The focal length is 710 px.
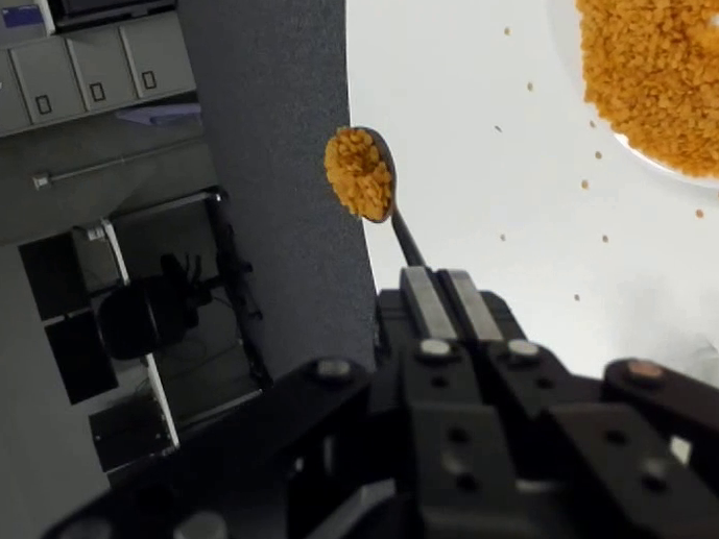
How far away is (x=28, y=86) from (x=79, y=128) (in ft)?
1.205

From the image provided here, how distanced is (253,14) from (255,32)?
8.0cm

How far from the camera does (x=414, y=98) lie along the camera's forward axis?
1.845ft

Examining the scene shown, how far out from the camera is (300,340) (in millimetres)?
3836

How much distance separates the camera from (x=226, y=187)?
4230 mm

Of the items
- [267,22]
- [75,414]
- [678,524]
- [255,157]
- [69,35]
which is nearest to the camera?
[678,524]

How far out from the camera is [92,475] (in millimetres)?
4654

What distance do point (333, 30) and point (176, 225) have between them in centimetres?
248.6

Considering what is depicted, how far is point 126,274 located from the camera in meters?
4.247

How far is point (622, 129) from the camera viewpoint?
363 mm

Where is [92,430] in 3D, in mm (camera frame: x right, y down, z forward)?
(-1716, 1030, 4513)

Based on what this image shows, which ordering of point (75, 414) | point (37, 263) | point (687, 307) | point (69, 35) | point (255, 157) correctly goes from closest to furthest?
1. point (687, 307)
2. point (255, 157)
3. point (69, 35)
4. point (37, 263)
5. point (75, 414)

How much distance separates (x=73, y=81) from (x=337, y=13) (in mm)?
2267

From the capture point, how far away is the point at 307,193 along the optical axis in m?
3.040

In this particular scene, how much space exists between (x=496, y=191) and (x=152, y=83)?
12.960 feet

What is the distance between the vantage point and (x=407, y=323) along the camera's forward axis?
0.479 ft

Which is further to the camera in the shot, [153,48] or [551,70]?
[153,48]

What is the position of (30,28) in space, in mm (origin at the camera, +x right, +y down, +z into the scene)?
(-1916, -1406, 3947)

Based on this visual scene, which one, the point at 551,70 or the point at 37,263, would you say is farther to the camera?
the point at 37,263

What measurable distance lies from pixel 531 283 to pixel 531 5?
187 mm

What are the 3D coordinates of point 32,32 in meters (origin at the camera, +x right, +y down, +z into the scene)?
(-1.886, -1.369, 3.912)

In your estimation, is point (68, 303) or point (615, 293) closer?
point (615, 293)

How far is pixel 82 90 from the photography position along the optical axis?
3.919m
